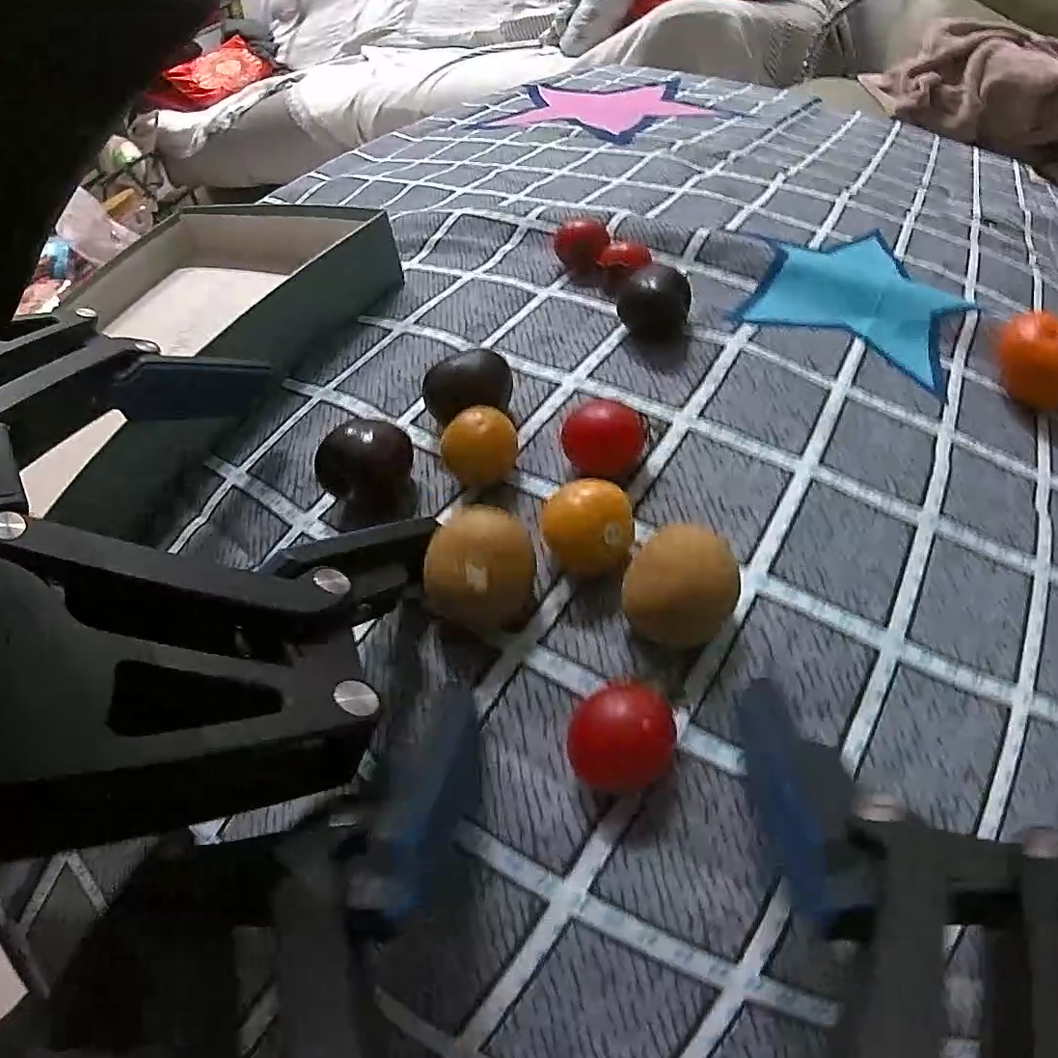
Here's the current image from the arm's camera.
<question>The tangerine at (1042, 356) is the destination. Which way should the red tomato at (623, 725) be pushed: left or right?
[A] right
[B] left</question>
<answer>[A] right</answer>
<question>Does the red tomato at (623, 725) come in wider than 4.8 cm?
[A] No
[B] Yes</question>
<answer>[A] No</answer>
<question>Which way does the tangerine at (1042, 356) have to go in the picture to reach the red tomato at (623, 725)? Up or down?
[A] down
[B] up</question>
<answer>[A] down</answer>
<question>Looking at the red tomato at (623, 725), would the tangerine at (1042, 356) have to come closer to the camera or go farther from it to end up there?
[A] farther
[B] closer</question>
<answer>[B] closer</answer>
